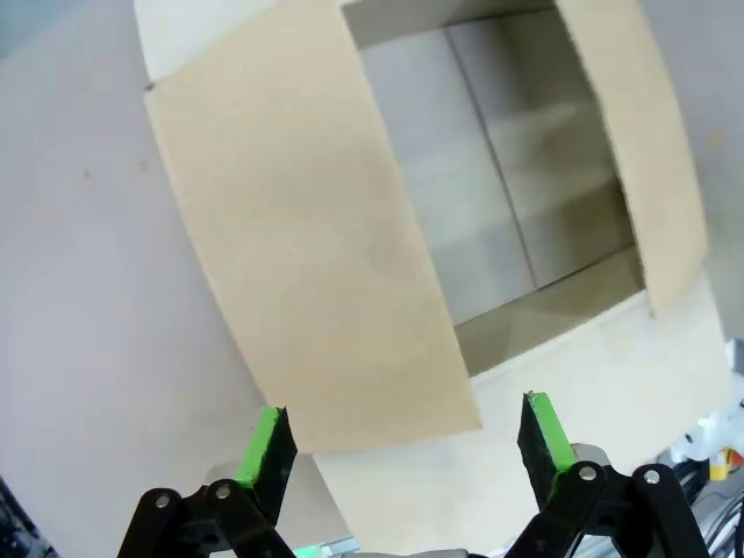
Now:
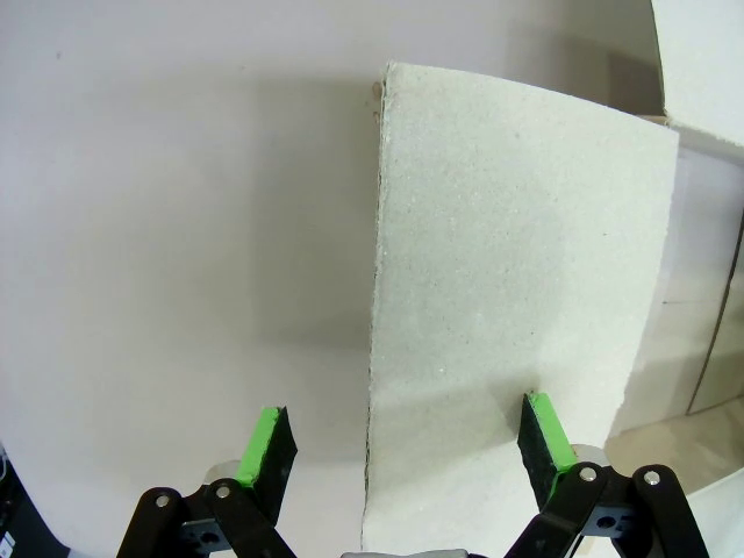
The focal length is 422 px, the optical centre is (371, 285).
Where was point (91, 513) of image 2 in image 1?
[74, 530]
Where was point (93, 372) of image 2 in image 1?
[30, 407]
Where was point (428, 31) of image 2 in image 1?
[100, 119]
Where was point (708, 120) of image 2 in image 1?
[195, 54]
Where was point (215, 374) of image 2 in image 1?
[83, 380]
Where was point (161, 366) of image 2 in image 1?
[57, 386]
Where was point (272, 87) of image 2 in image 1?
[43, 197]
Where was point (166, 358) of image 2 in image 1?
[57, 379]
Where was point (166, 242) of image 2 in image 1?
[31, 306]
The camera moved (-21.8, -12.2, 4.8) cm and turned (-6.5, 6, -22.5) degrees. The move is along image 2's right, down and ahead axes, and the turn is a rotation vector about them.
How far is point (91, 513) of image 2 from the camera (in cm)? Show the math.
In image 1: (74, 530)
Lens distortion: too large to triangulate
Depth by eye: about 29.1 cm
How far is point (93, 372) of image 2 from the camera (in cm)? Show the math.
In image 1: (30, 407)
Lens distortion: too large to triangulate
Depth by eye: about 24.6 cm
